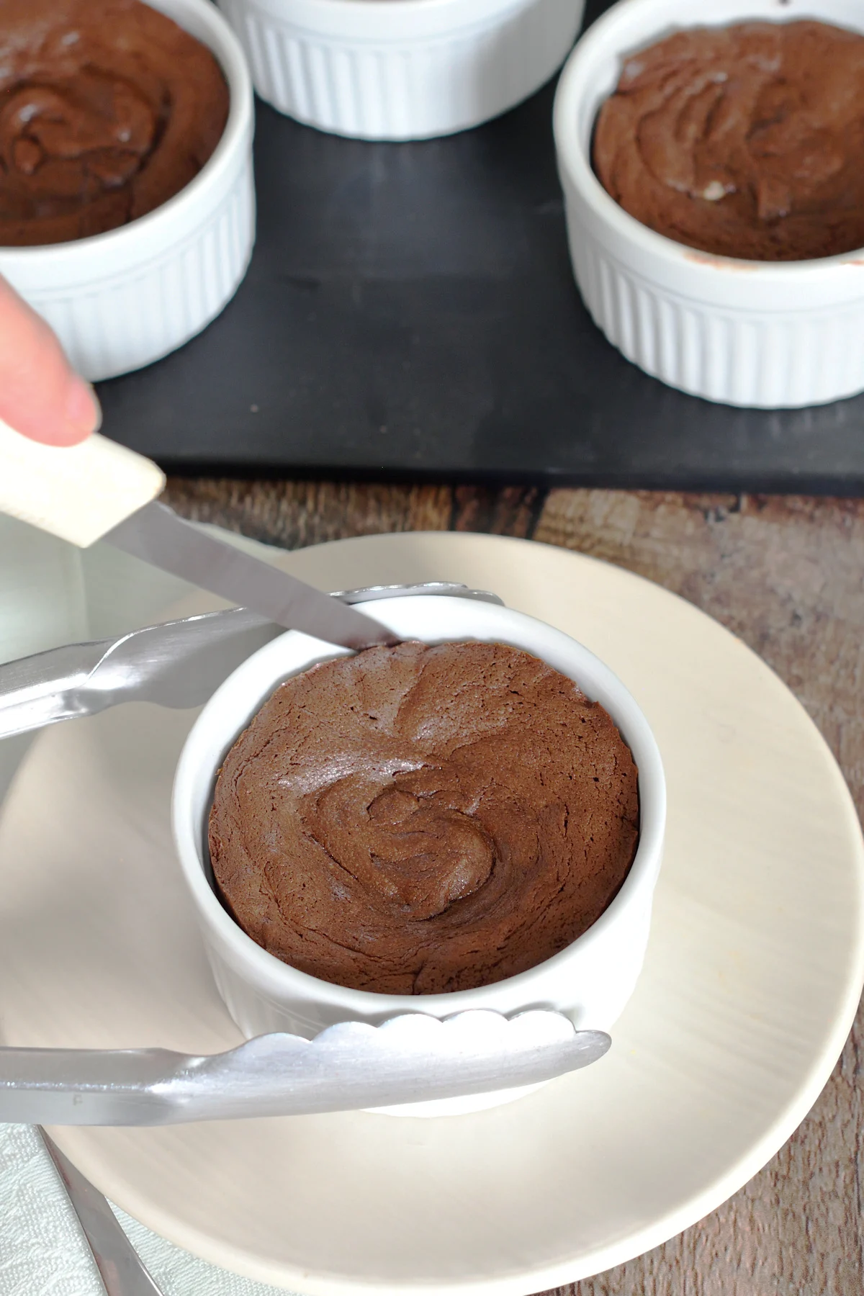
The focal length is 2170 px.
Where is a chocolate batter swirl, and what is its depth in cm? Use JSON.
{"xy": [424, 818], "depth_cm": 41.3}
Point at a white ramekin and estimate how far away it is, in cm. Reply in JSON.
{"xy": [328, 1004], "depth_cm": 37.7}
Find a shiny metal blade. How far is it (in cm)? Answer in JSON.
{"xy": [243, 578], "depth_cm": 40.5}
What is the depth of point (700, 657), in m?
0.47
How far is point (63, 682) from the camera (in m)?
0.42
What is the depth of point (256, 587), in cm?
41.0
